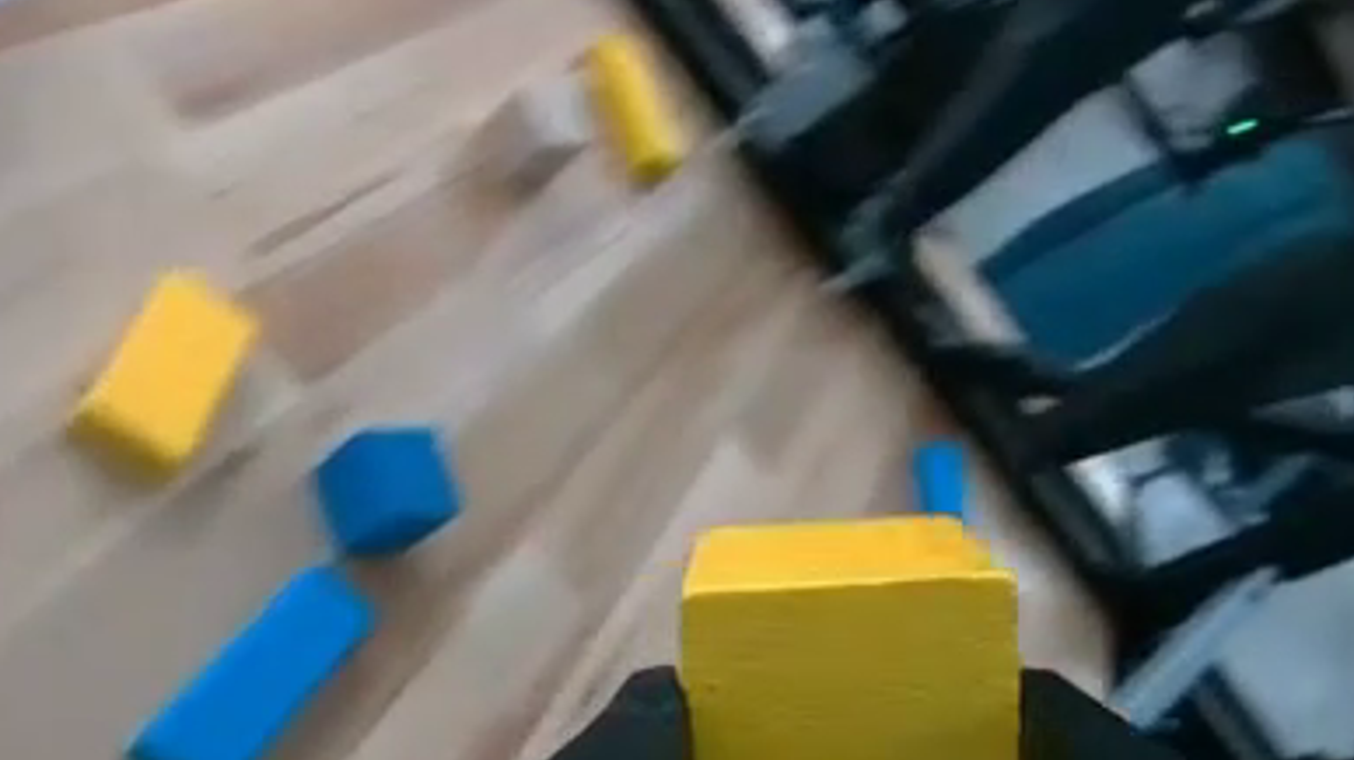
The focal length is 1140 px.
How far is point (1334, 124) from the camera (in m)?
0.185
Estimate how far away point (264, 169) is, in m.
0.399
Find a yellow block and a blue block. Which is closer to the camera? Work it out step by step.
Yellow block: pixel (851, 614), depth ≈ 9.6 cm
Blue block: pixel (215, 733), depth ≈ 29.1 cm
Depths: 9.6 < 29.1
Closer to the camera: yellow block
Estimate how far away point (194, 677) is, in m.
0.308
